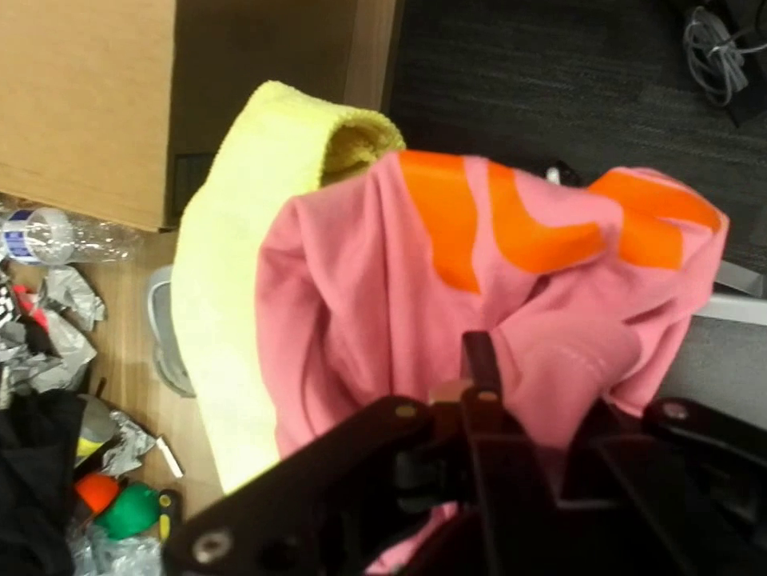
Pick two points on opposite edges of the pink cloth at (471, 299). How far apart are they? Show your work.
Physical span ~ 12.6 cm
Edges: (256, 306), (710, 293)
Span in the image = sqrt((710 - 256)**2 + (306 - 293)**2) = 454 px
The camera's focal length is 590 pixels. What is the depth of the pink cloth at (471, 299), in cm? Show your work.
Distance from the camera = focal length * physical span / span in the image = 590 * 12.6 / 454 = 16.4 cm
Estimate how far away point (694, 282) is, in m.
0.153
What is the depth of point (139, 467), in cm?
77.4
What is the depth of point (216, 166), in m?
0.239
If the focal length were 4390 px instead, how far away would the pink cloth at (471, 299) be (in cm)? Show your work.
Distance from the camera = focal length * physical span / span in the image = 4390 * 12.6 / 454 = 121.8 cm
